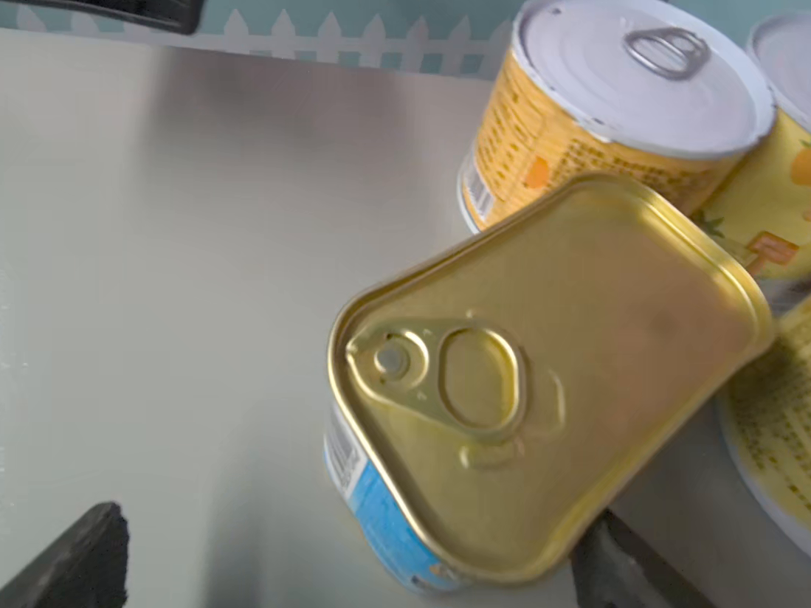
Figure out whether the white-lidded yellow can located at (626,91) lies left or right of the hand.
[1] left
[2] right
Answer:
2
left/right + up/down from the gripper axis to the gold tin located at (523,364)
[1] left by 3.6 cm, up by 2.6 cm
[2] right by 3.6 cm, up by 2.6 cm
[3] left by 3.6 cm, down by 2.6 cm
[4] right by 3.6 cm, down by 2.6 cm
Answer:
2
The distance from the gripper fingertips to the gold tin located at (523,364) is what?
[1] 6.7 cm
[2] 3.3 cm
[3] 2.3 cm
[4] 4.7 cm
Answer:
4
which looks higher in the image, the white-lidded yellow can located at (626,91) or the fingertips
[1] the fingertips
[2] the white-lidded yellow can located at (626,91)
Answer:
2
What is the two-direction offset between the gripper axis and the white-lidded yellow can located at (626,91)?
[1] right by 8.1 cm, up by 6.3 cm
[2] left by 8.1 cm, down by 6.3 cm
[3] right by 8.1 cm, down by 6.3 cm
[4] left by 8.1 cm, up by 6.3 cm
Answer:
1
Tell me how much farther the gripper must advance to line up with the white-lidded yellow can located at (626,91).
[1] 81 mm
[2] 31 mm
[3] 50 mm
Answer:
1
